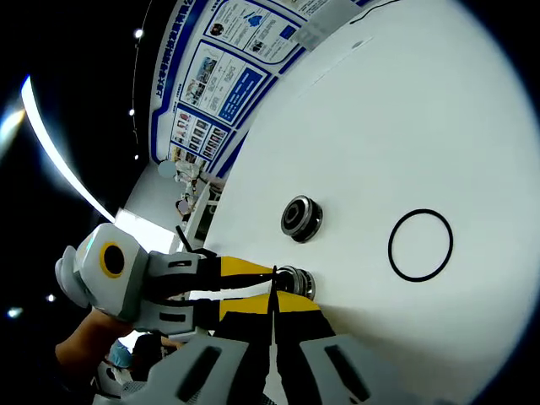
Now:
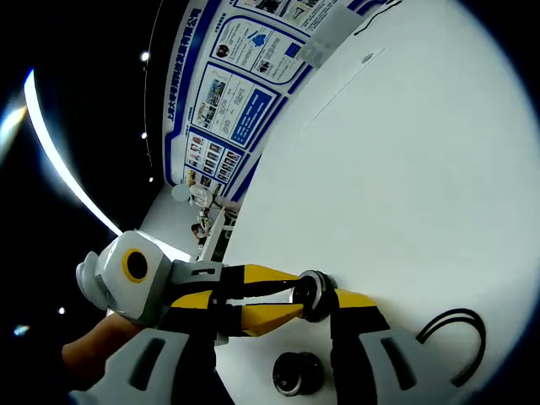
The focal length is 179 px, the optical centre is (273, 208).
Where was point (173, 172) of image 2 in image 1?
[158, 149]
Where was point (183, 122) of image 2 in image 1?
[171, 99]
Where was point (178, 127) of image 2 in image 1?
[166, 104]
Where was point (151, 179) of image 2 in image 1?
[136, 156]
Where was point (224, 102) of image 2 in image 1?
[214, 79]
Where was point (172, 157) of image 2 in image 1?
[158, 134]
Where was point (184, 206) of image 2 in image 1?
[169, 181]
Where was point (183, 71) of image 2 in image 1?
[175, 48]
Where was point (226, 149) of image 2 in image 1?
[213, 126]
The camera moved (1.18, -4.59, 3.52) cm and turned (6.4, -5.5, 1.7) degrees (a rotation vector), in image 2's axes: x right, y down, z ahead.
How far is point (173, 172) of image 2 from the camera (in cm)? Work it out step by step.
Match in image 1: (158, 149)
Lens distortion: too large to triangulate
Depth by eye ≈ 363.2 cm
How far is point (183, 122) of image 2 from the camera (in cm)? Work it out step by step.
Match in image 1: (171, 99)
Lens distortion: too large to triangulate
Depth by eye ≈ 243.4 cm
